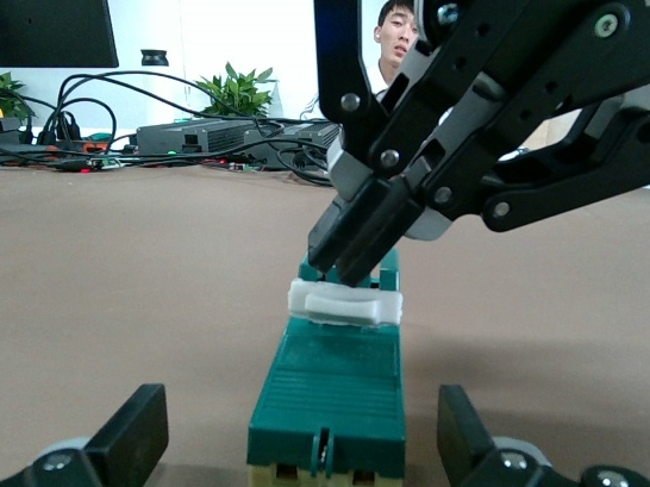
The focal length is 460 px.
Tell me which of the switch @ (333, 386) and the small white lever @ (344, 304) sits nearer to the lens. The switch sits closer.
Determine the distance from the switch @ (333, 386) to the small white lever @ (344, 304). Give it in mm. roughly 31mm
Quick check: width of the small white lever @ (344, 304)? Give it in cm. It measures about 1.3cm.
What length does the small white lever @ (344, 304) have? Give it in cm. 4.2cm end to end.
